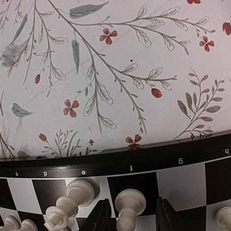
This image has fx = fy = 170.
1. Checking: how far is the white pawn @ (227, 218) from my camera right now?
It's roughly 8.8 cm from the lens.
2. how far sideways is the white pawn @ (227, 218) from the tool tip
I'd say 6.4 cm to the right.
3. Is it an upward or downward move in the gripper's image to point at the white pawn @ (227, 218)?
Down from the camera's view.
